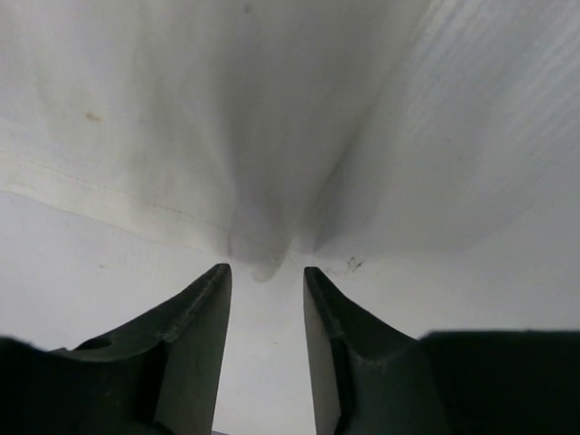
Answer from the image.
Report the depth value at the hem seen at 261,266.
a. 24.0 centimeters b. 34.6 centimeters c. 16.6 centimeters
c.
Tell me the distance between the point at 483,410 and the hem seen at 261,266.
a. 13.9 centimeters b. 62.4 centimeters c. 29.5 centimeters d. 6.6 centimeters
a.
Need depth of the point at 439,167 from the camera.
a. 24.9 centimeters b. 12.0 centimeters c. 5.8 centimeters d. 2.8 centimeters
b.
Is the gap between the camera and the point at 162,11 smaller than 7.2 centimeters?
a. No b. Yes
a.
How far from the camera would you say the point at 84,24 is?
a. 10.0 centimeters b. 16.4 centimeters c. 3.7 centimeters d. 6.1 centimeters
a.
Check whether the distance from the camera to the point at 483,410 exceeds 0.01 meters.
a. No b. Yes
b.
